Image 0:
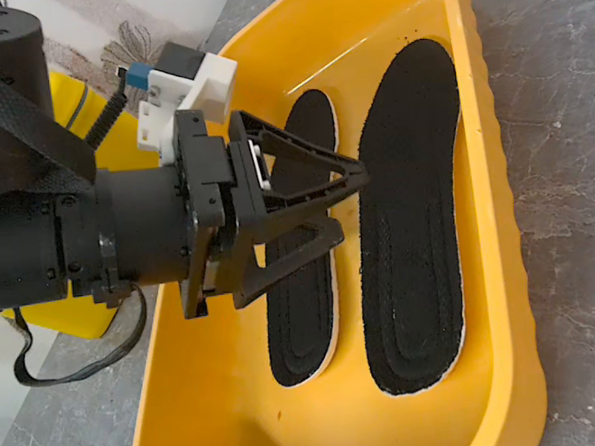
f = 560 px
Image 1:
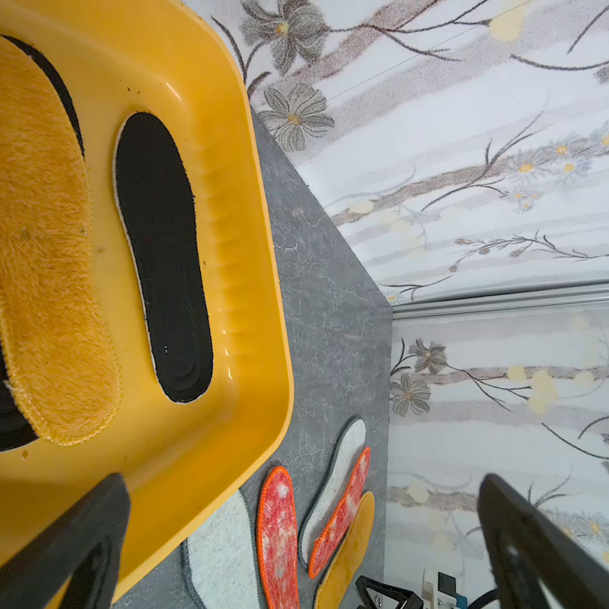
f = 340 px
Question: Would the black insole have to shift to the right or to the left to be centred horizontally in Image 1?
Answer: Right

